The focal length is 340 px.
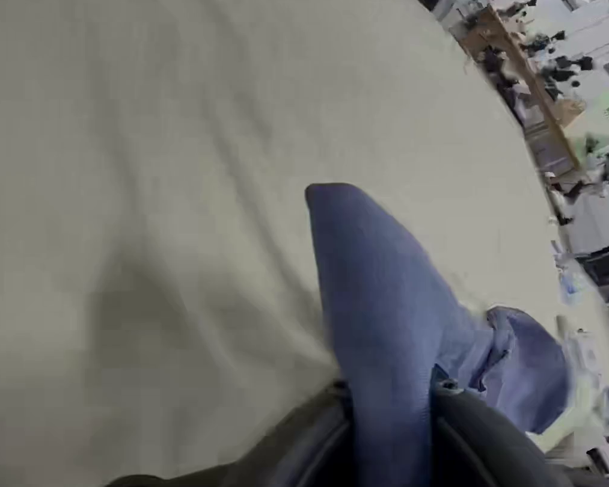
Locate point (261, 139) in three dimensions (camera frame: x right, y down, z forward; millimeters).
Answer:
(-32, -71, 232)

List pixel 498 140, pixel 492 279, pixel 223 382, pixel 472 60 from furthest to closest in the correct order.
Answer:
pixel 472 60 > pixel 498 140 > pixel 492 279 > pixel 223 382

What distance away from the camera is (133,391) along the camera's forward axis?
13.5 centimetres

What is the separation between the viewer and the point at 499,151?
704 mm

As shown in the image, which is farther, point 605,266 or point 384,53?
point 605,266

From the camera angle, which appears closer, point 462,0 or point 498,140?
point 498,140

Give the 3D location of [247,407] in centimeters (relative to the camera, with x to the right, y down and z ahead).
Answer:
(-3.3, 8.4, 16.5)

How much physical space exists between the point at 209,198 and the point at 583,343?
89.0 cm

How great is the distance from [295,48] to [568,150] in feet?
7.371

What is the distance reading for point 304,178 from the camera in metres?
0.248

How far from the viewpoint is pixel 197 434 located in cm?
14.5

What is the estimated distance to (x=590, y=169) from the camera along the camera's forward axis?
3.042 m

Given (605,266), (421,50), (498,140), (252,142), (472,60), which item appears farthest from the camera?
(605,266)

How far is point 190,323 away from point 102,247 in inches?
2.16

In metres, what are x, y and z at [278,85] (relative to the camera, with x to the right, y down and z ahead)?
(-0.026, -0.128, 0.262)

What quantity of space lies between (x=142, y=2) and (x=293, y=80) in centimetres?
14.3

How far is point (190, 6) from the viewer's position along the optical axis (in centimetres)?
21.9

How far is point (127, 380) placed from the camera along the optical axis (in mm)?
135

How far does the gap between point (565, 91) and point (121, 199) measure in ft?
16.099

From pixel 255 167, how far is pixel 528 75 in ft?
5.732

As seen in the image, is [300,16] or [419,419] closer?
[419,419]

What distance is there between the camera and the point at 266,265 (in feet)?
0.667

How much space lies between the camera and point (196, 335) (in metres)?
0.163
